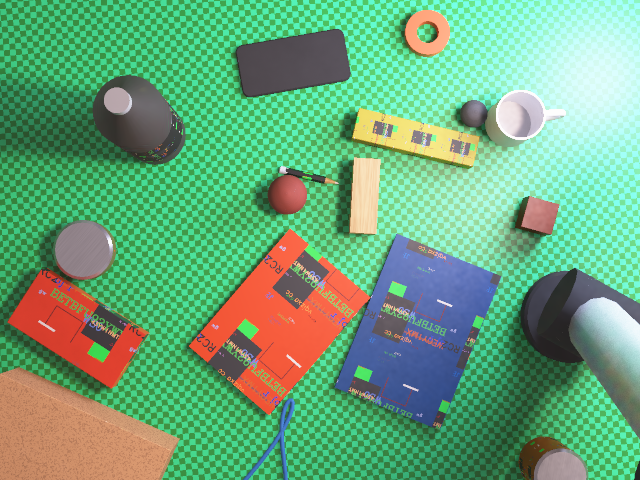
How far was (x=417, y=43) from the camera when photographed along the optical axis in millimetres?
1511

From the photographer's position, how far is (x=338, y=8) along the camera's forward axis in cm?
153.0

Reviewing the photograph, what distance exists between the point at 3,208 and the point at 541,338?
797 millimetres

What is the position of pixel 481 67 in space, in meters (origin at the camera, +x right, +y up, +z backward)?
(0.237, 0.253, -1.530)

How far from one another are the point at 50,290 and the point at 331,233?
0.408m

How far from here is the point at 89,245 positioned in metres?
1.481

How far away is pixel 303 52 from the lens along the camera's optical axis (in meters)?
1.519

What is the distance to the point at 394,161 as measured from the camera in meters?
1.525

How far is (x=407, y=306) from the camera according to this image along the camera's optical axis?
4.950 ft

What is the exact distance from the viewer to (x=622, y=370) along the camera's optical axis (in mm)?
1042

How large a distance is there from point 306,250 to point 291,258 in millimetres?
24

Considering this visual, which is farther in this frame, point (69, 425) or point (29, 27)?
point (29, 27)

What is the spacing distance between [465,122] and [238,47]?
0.346 meters

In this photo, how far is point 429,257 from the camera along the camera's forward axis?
59.49 inches

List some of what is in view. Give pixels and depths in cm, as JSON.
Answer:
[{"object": "can", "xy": [84, 250], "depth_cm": 148.1}, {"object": "pencil", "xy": [306, 175], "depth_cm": 151.2}]

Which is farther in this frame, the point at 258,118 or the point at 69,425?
the point at 258,118

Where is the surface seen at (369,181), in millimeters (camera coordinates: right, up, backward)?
(70, 83, -1480)
